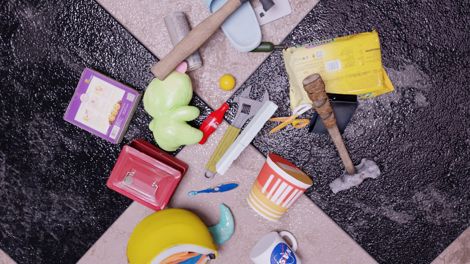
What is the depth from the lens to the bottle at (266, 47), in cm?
82.3
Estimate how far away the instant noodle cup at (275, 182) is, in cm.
80.9
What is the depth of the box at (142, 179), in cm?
83.3
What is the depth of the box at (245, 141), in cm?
78.7
